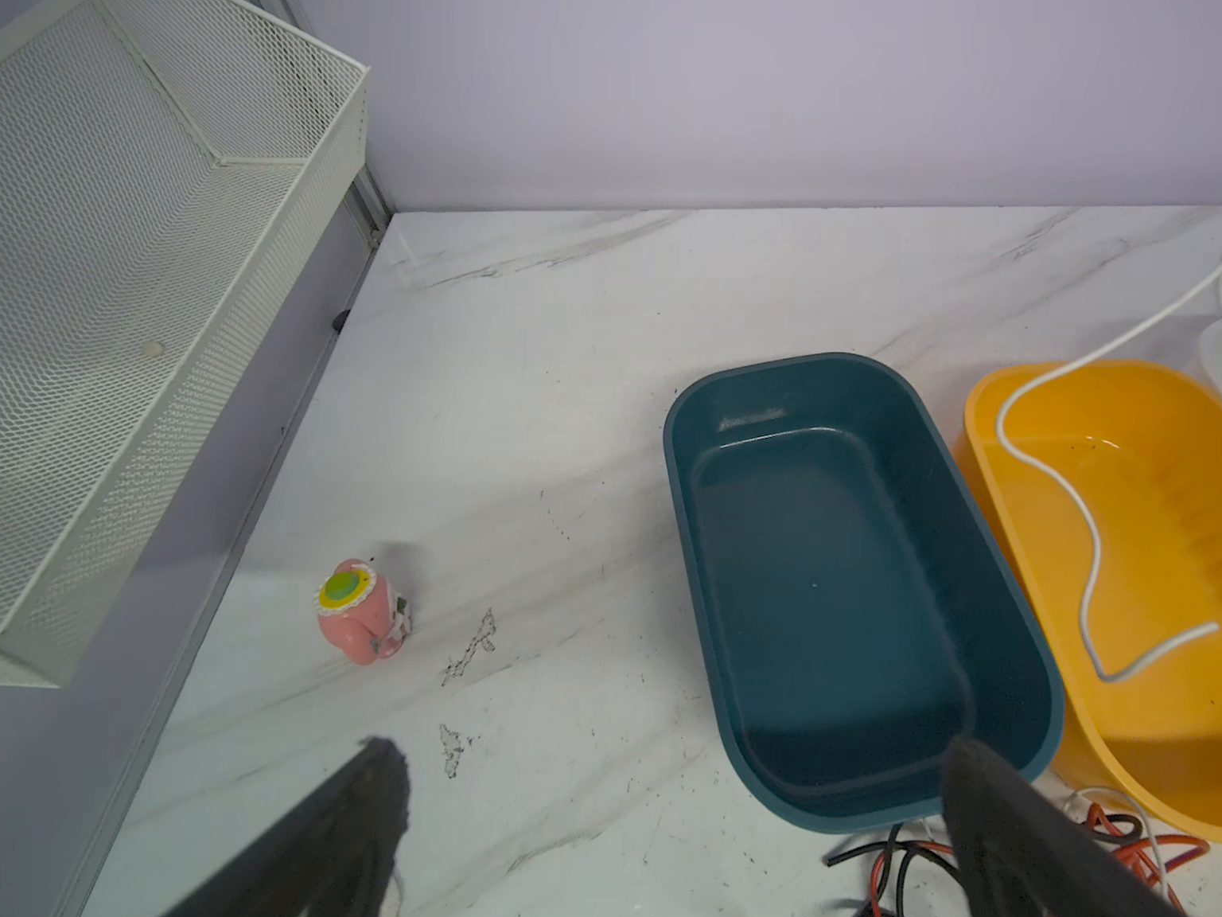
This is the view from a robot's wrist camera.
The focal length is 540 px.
Prompt: Suppose the picture is rotated 270 degrees clockwise. Is the pink toy then in the top or bottom half?
Response: Bottom

Prompt: Pushing the pink toy leftward: does that bring it nearer the image centre?
Response: No

Prompt: If the blue bin at pixel (871, 639) were pushed sideways toward the image's nearest edge, would it go right or left?
Response: Right

